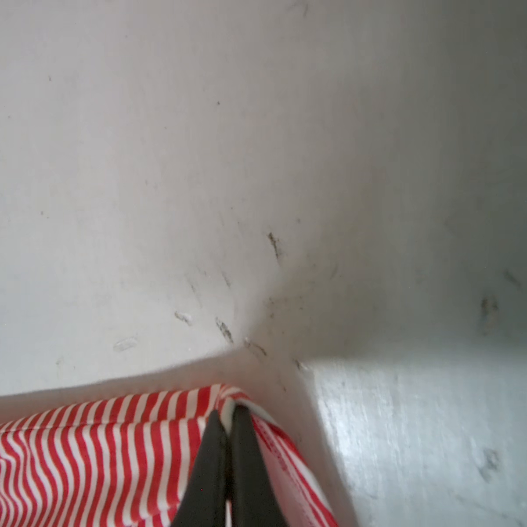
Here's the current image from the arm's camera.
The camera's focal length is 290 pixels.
[INFO] remaining fingertip advance to the striped cloth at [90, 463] (inches): 0.9
[INFO] hand-cam up/down offset from the tool axis to the striped cloth (inches; use signs: + is up): -2.3
[INFO] the striped cloth lateral position vs fingertips (inches; positive means left): 2.5
